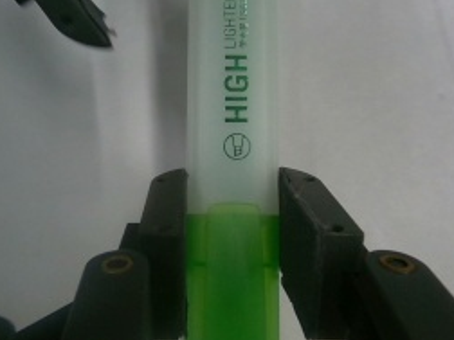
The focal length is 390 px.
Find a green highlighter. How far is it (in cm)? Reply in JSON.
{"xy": [233, 339], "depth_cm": 8.2}
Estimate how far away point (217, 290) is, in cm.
8.2
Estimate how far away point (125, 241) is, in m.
0.08
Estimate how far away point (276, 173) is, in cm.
8.8
